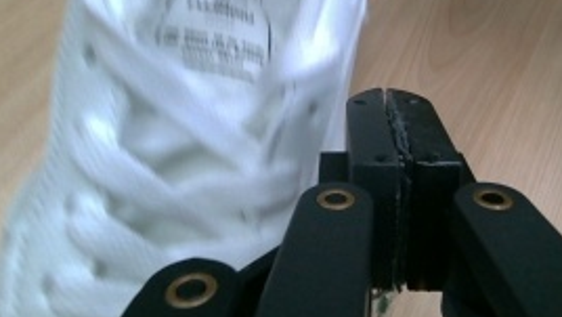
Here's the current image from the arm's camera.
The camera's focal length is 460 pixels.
- which is nearer, point x=441, y=114 or point x=525, y=30
Reply in plain English.
- point x=441, y=114
- How far into the scene is point x=533, y=82, counting from the camera? Reply in plain English.
- Roughly 24.2cm.
- From this vantage point, how far off is point x=363, y=202? Reply in plain English.
- Roughly 7.1cm.
